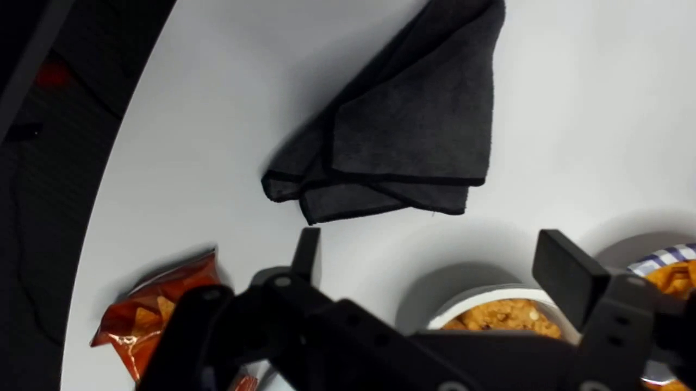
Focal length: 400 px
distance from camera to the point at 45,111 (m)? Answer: roughly 1.118 m
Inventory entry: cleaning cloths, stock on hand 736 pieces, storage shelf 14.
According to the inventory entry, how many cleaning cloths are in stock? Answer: The entry lists 736 pieces in stock.
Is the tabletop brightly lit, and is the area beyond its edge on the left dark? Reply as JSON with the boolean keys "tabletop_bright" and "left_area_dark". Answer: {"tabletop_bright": true, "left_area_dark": true}
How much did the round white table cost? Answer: The photo can't show what the table cost, so I can't tell.
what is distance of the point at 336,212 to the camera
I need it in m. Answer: roughly 0.320 m
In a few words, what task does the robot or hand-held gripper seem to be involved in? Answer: Possibly tidying or wiping a table
